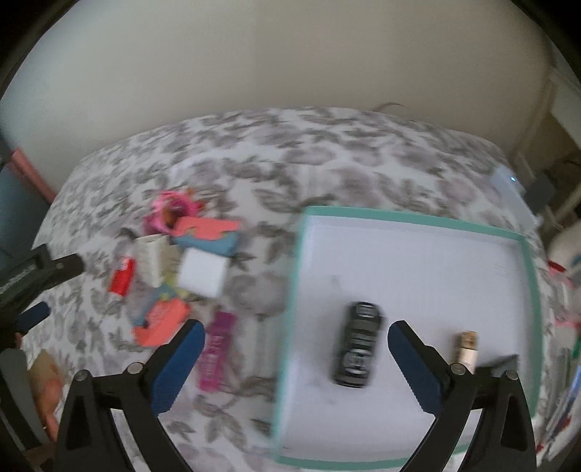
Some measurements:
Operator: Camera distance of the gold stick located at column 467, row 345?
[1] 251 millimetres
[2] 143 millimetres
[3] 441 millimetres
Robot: 2
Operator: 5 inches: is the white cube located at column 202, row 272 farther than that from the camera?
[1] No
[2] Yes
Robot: 2
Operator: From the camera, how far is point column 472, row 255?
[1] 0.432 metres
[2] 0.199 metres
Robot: 2
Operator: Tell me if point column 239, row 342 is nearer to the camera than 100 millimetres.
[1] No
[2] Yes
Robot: 1
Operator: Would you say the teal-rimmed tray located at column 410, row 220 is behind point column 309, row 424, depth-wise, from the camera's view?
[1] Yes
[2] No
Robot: 1
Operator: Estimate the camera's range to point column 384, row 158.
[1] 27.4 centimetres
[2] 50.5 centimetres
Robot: 1
